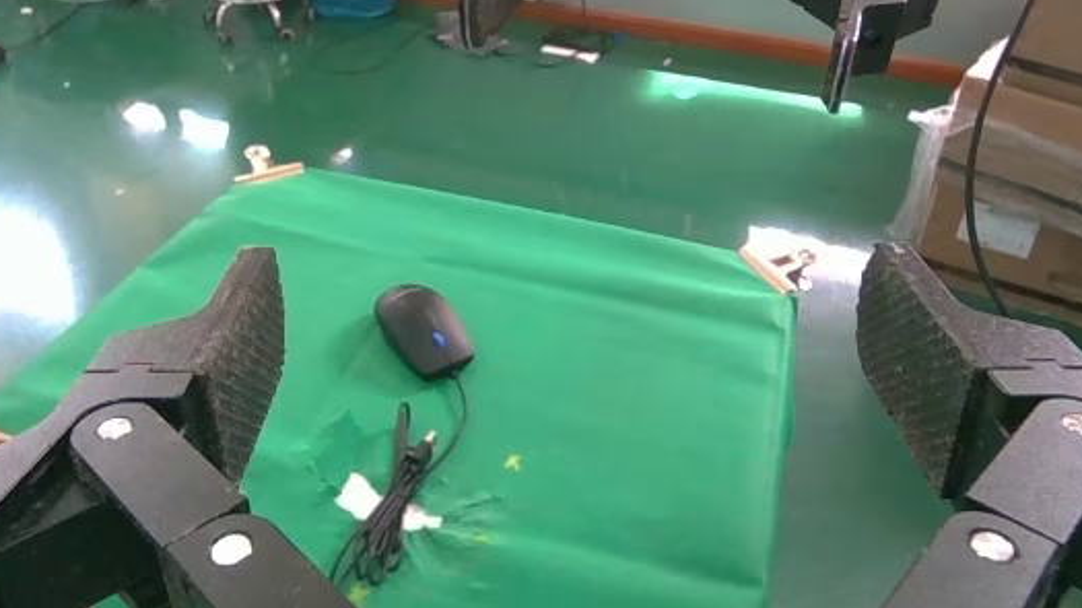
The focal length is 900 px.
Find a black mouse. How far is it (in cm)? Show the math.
Location: (423, 330)
Opposite edges: (395, 352), (452, 308)
Apparent size = √((452 − 395)² + (352 − 308)²) = 72 px
Actual size ≈ 5.9 cm
Distance = focal length × actual size / apparent size = 900 × 5.9 / 72 = 73.8 cm
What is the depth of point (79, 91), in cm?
308.7
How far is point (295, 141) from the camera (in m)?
2.85
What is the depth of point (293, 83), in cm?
319.3
